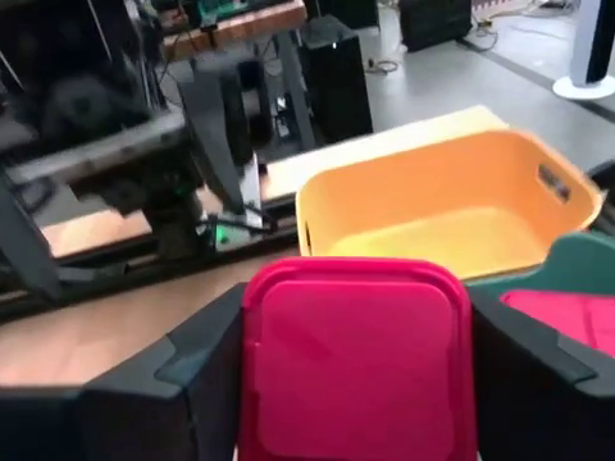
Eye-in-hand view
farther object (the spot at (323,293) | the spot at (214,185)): The spot at (214,185).
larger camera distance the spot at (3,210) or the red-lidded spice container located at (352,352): The spot at (3,210).
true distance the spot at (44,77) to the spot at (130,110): 4.0 centimetres.
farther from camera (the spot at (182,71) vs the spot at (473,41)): The spot at (473,41).
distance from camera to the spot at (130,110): 20.3 centimetres.
